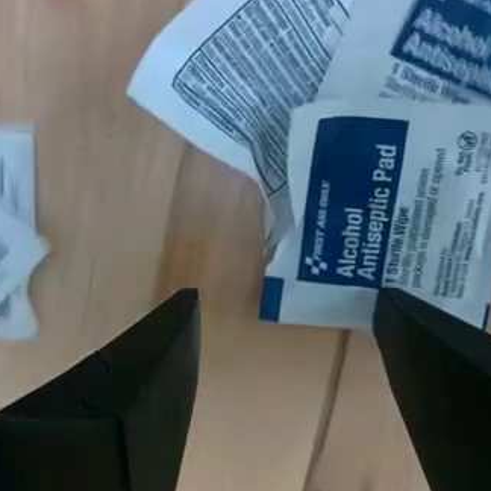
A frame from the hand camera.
the wipe packet at (x=403, y=167) distance from fingertips: 0.038 m
